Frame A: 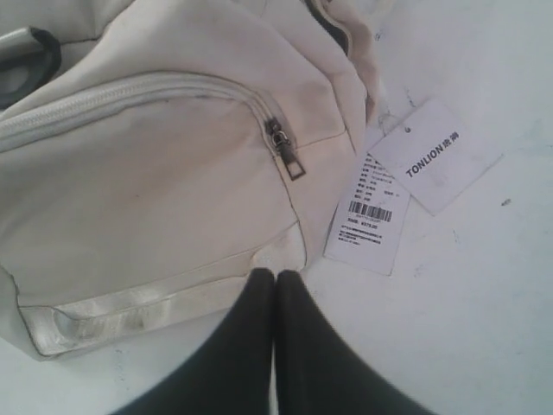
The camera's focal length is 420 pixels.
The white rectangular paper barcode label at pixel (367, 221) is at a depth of 31 centimetres.
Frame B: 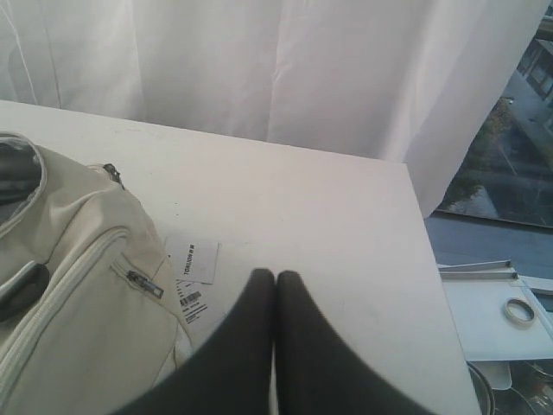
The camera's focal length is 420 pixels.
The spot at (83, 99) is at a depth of 82 centimetres.
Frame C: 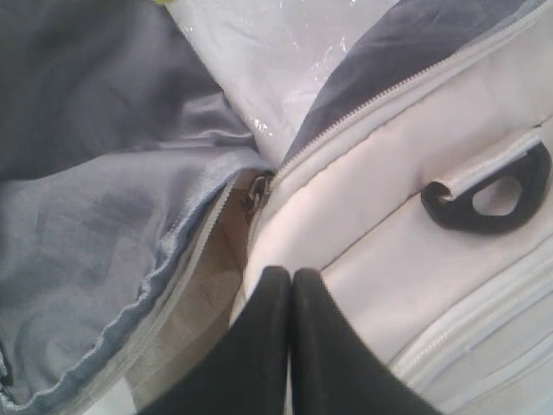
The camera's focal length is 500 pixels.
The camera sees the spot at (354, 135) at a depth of 17 centimetres.
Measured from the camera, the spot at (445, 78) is 17 centimetres away.
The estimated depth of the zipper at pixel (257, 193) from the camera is 19 centimetres.
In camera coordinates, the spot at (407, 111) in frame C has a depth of 17 centimetres.
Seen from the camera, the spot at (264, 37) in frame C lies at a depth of 30 centimetres.
